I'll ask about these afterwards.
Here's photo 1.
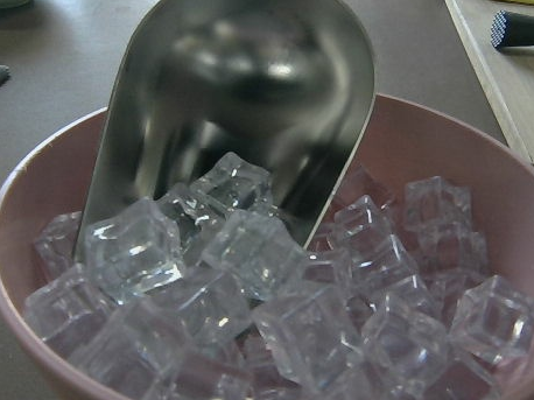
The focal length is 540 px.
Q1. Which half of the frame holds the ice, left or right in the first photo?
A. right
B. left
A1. B. left

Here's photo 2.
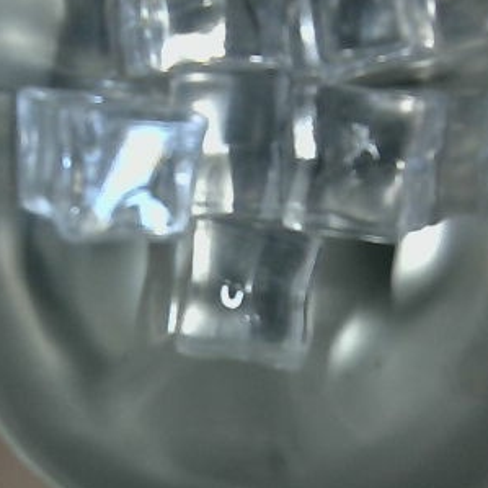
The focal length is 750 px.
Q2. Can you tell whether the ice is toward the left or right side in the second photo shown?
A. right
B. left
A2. B. left

